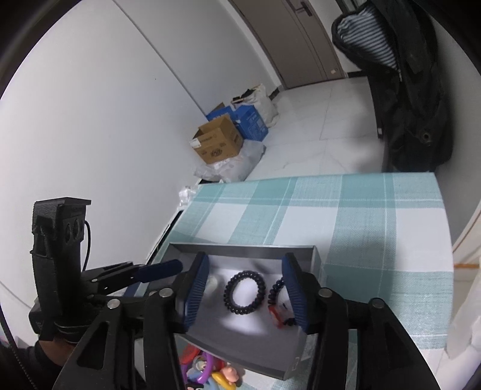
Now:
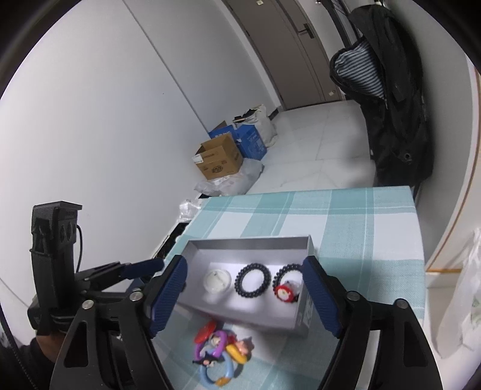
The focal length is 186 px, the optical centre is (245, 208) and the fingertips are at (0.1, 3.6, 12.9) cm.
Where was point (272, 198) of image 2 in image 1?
[271, 186]
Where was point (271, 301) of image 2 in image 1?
[266, 321]
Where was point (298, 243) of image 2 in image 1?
[300, 254]
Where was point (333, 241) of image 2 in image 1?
[345, 244]
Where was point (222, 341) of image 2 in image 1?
[208, 366]
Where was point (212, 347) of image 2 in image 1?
[197, 371]
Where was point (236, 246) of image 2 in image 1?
[224, 253]
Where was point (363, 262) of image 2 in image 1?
[383, 274]
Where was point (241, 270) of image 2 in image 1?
[231, 279]
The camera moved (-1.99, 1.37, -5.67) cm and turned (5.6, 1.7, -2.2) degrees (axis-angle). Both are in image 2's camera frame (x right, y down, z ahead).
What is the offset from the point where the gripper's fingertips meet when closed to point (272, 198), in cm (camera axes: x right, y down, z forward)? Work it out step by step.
Same point in image 1: (271, 186)
Lens distortion: small
With the camera's turn undone = (271, 186) rotated by (-5.6, -1.7, 2.2) degrees = (266, 205)
Disparity in y = 205 - 198 = 7 px, too small to triangulate
Depth by eye ~ 35.9 cm
Right of the camera ~ 5.3 cm
Down from the camera ~ -1.8 cm
From the fingertips = (right, down, depth) - fingertips = (5.3, -1.8, 35.9) - (0.1, 3.6, 12.9) = (5.2, -5.4, 23.0) cm
Between the fingers? no
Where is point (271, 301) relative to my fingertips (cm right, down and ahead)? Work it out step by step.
Same point in image 1: (266, 321)
Lens distortion: too large to triangulate
Depth by eye ~ 20.5 cm
Right of the camera ~ 3.2 cm
Down from the camera ~ 11.4 cm
From the fingertips = (right, down, depth) - fingertips = (3.2, 11.4, 20.5) - (0.1, 3.6, 12.9) = (3.1, 7.8, 7.6) cm
Between the fingers? no
